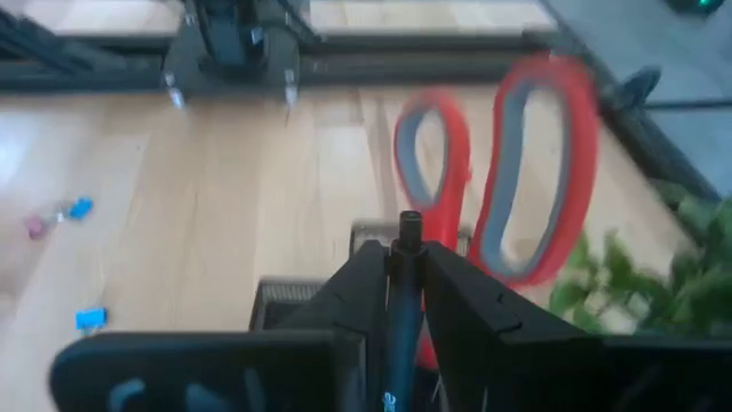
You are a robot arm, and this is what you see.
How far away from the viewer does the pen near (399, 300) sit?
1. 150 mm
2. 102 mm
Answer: 2.
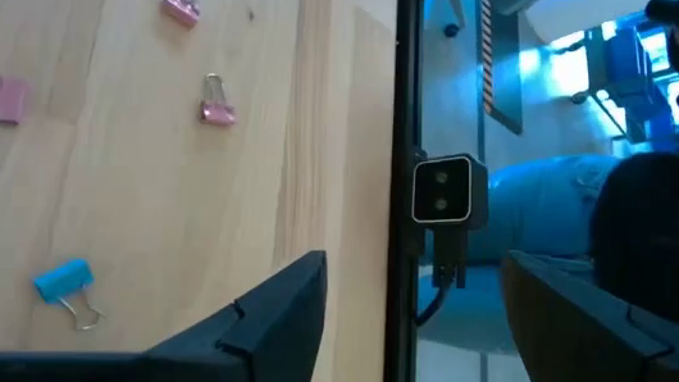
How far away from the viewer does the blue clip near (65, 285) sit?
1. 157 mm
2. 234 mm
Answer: 1.
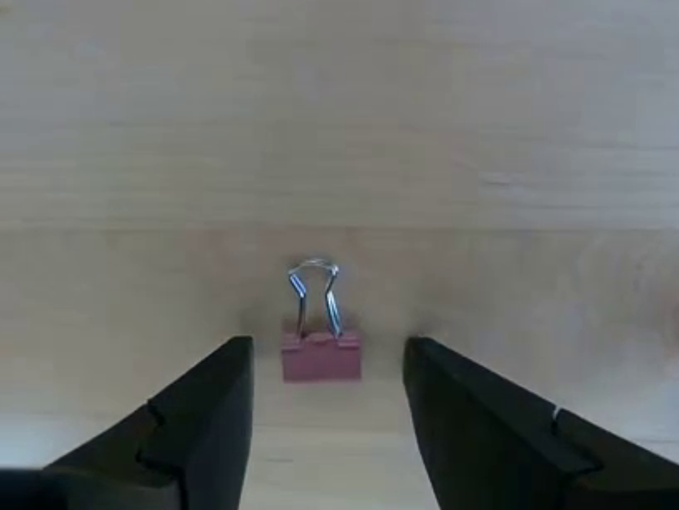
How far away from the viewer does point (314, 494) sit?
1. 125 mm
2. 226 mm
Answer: 1.
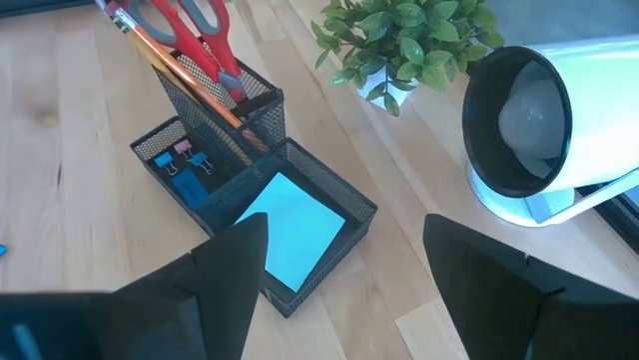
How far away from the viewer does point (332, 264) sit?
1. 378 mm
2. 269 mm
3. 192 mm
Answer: 2.
